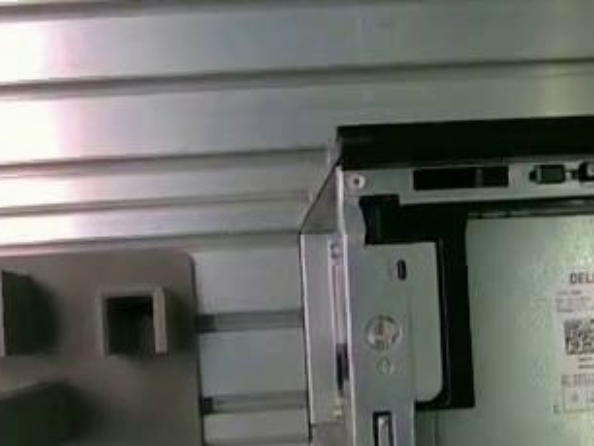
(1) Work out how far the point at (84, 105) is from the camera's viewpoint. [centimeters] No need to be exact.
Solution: 38 cm.
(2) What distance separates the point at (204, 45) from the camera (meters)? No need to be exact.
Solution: 0.39 m.
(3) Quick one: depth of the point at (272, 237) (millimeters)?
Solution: 378 mm.
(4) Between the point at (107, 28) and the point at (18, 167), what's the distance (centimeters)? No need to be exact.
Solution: 8 cm.
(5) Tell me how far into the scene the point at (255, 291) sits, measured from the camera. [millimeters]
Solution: 374 mm.
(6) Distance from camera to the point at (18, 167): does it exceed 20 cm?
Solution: Yes.
